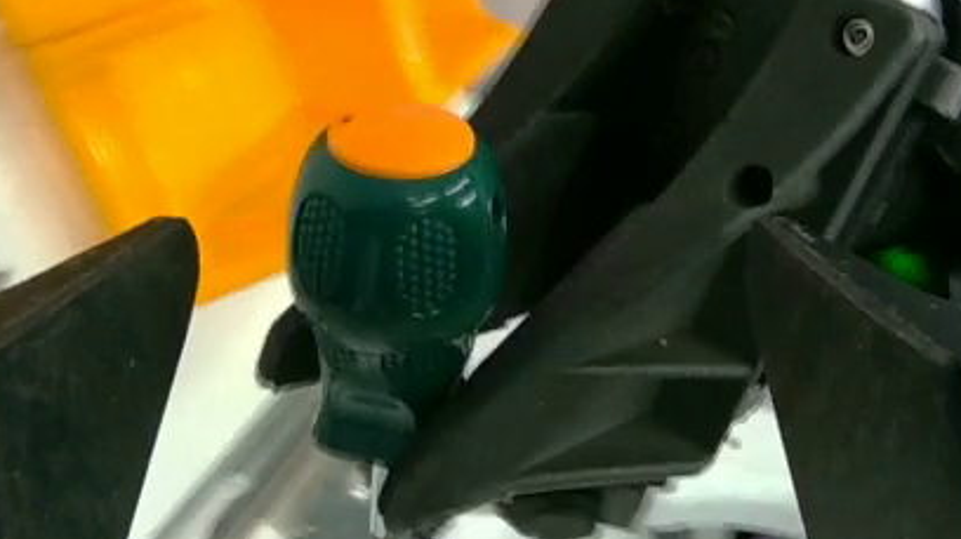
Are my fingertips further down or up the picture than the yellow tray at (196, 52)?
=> In the picture, the fingertips appear further down.
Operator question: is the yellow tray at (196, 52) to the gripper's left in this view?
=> yes
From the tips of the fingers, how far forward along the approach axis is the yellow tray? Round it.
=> Looking down the gripper's axis, the fingertips are behind the yellow tray by 23 cm.
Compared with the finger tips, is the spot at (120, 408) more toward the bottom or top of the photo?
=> The spot at (120, 408) is nearer the bottom of the photo than the finger tips.
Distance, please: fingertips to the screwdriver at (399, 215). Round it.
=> The screwdriver at (399, 215) lies roughly 2 cm from the fingertips.
